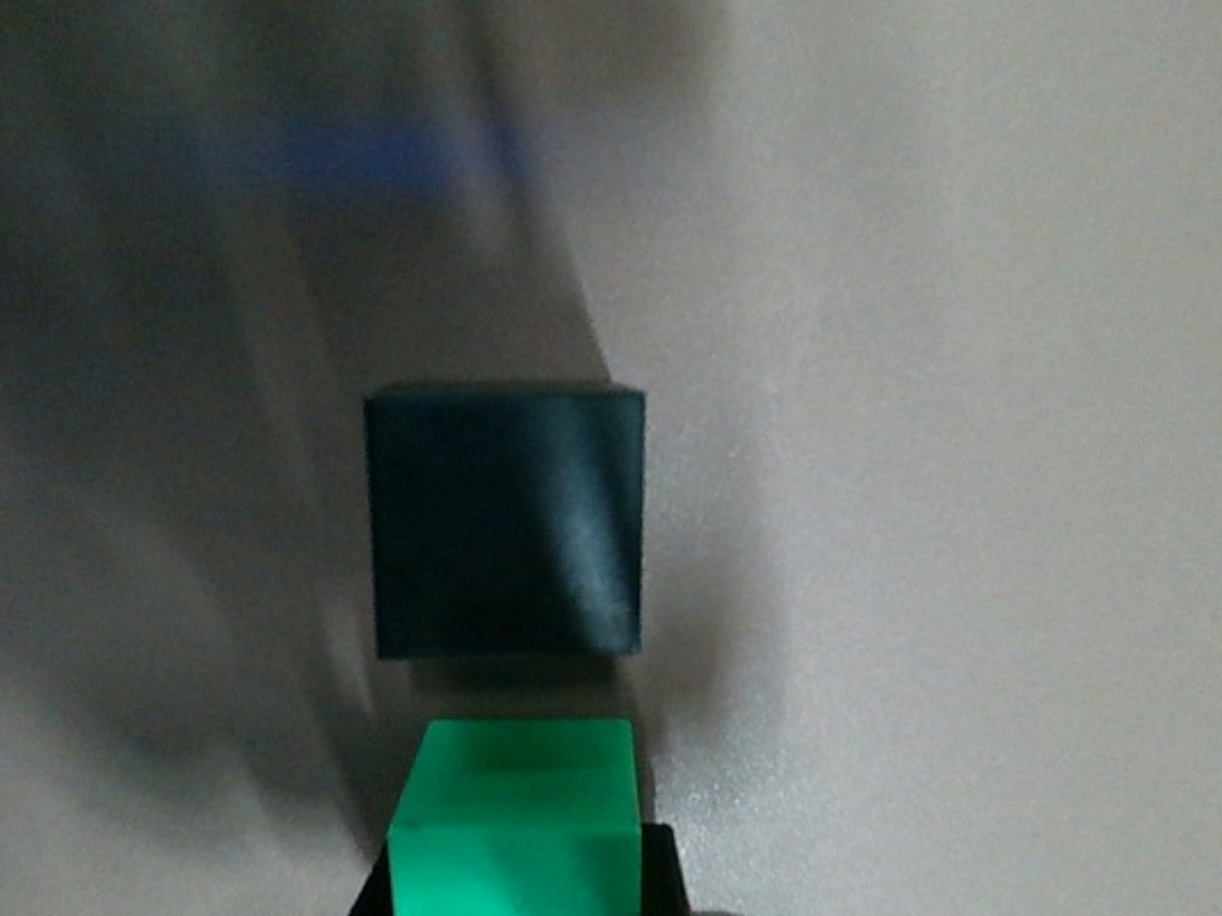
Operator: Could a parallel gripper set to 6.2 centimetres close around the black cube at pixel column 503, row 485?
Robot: yep
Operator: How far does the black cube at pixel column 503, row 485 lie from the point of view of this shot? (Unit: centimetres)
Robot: 11.6
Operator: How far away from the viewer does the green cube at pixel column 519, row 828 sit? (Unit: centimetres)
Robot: 12.4
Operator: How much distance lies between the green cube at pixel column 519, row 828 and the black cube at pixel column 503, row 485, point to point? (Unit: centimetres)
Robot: 4.8
